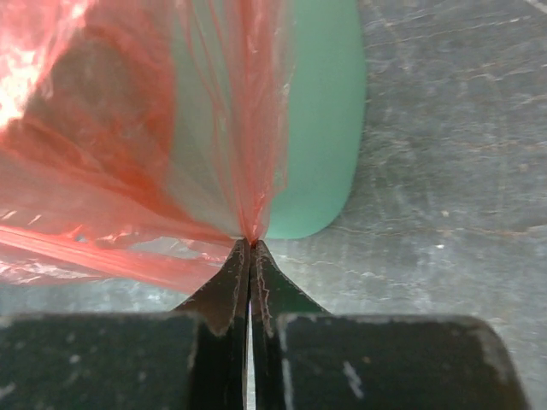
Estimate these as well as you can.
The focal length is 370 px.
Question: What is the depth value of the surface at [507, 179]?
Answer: 26.2 cm.

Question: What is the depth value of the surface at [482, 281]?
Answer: 25.7 cm.

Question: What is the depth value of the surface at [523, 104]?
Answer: 26.7 cm.

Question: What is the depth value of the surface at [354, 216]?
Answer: 29.7 cm.

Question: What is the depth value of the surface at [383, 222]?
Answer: 28.8 cm.

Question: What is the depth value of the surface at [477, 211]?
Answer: 26.6 cm.

